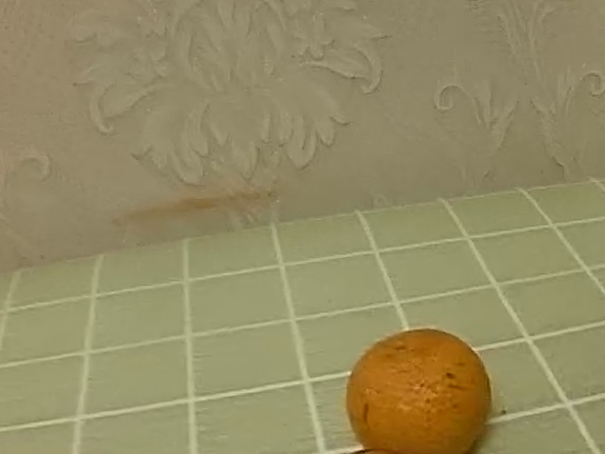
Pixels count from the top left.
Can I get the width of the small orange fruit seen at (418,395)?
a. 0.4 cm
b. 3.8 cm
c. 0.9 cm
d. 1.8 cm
b

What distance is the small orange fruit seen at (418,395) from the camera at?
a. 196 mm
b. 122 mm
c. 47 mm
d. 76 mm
a

